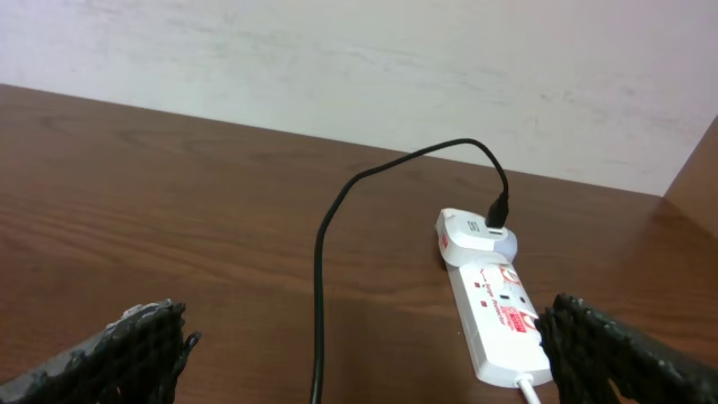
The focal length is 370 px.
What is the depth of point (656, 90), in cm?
56.1
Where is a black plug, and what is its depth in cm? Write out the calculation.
Pixel: (497, 214)
Opposite edges: (492, 227), (505, 193)
Span in the image = sqrt((505 - 492)^2 + (227 - 193)^2) = 36 px
Real span ≈ 3.6 cm
Depth = focal length * real span / span in the image = 370 * 3.6 / 36 = 37.0 cm
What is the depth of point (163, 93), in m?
0.59
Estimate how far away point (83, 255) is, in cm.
31.6
